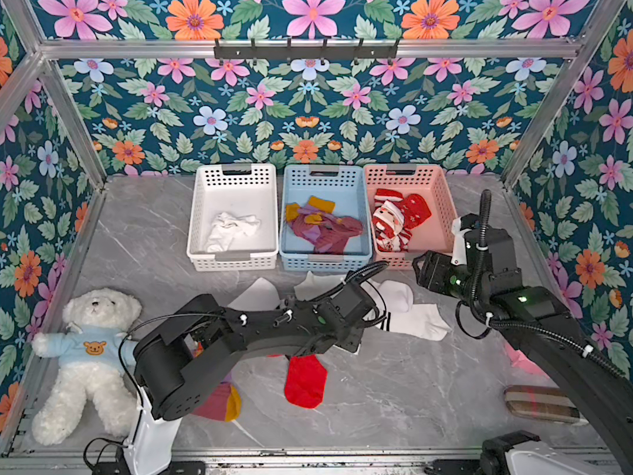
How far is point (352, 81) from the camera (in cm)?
103.6
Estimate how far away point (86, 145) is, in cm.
114.9
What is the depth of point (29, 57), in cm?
92.9
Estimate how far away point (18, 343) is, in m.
0.915
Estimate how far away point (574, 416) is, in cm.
79.6
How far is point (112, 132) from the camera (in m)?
1.139
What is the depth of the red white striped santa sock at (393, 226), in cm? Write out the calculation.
Actual size ≈ 12.1 cm
Edges: (393, 201), (393, 252)
Apparent size = 252 − 201 = 51 px
Focal length ≈ 430 px
Distance = focal length × actual size ÷ apparent size = 430 × 12.1 ÷ 51 = 102.0 cm
